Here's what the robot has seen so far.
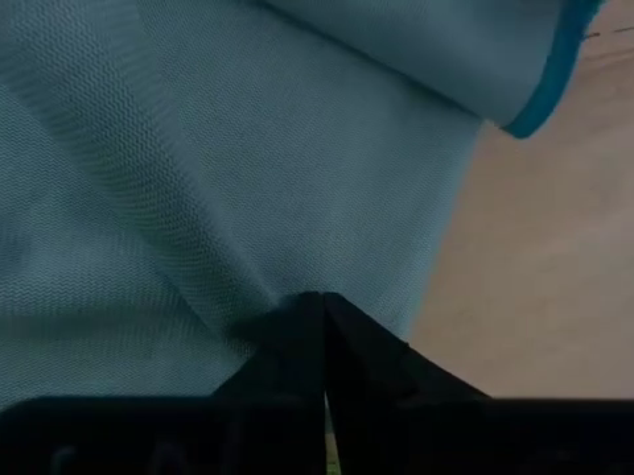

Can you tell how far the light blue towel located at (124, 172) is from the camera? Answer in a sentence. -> It's roughly 88mm from the lens.
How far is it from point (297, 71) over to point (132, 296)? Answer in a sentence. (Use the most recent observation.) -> It's about 67mm.
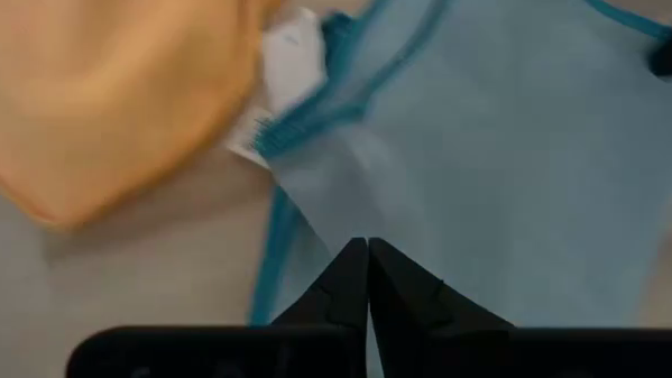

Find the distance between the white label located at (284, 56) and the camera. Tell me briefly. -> Estimated at 170mm.
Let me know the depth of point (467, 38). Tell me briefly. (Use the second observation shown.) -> Roughly 180mm.
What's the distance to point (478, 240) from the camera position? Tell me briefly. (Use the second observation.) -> Somewhere near 170mm.
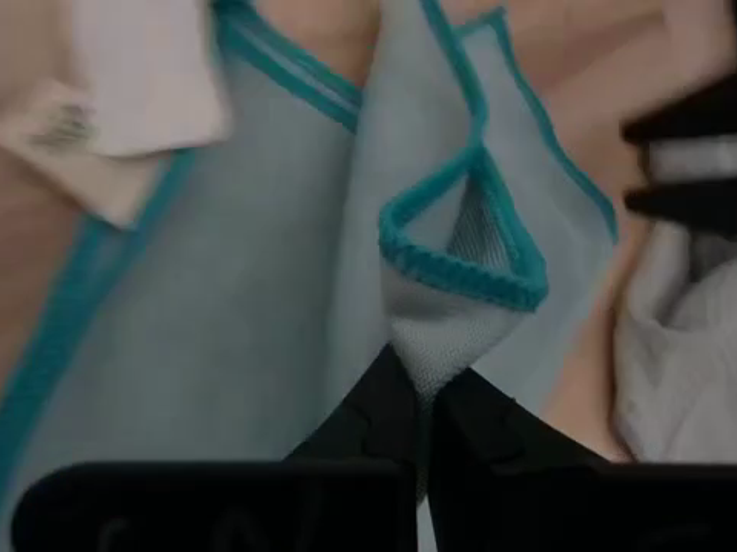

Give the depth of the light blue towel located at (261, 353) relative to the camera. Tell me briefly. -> Estimated at 154mm.
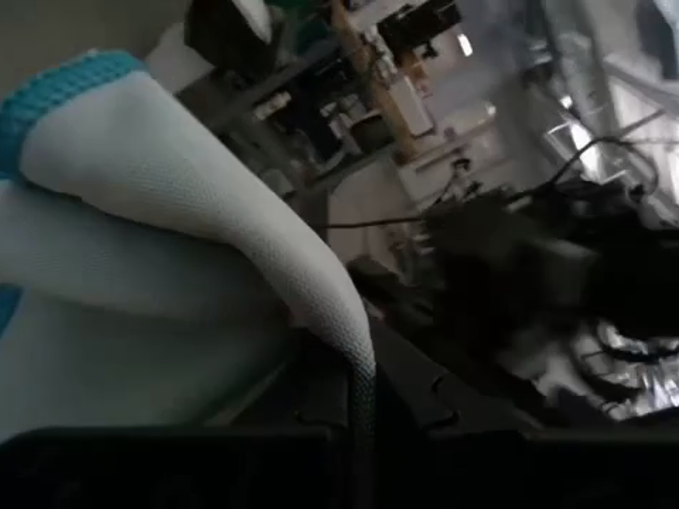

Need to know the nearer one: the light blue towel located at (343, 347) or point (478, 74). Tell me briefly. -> Closer: the light blue towel located at (343, 347)
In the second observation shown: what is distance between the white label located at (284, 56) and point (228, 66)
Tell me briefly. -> Around 29mm.
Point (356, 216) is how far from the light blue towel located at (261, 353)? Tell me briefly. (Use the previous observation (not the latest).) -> 56mm or so.
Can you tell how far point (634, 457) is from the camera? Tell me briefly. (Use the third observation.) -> Looks like 268mm.
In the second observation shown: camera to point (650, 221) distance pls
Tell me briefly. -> 178mm or so.
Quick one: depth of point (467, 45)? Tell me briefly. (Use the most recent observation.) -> 4278mm or so.
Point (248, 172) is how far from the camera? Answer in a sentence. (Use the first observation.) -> The depth is 104mm.
